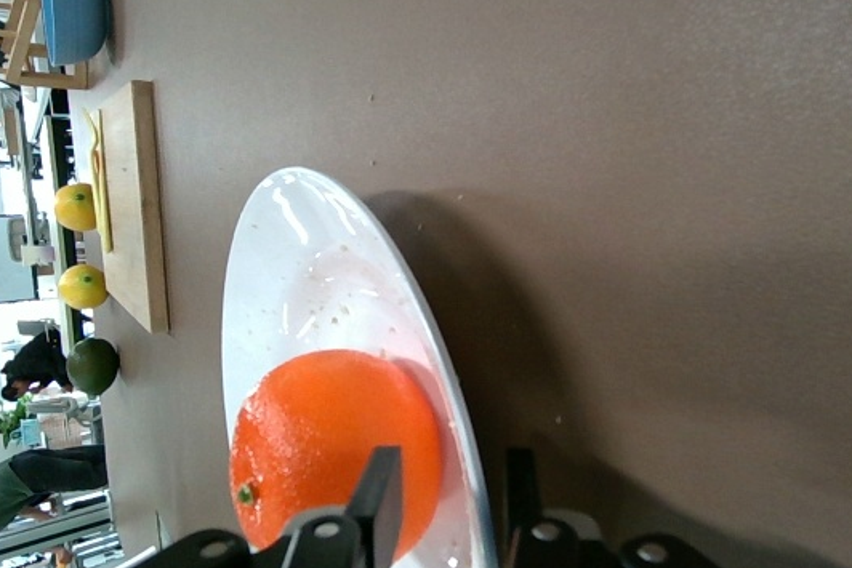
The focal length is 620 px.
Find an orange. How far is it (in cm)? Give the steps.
Pixel: (317, 415)
Opposite edges: (231, 442), (440, 460)
Apparent size = √((440 - 231)² + (460 - 442)²) = 210 px
Real size ≈ 6.2 cm
Depth = focal length × real size / apparent size = 620 × 6.2 / 210 = 18.3 cm
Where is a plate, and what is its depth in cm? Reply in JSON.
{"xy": [321, 279], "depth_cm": 25.6}
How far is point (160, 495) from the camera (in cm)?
73.7
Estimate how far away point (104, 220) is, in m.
0.748
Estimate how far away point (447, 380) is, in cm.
14.7
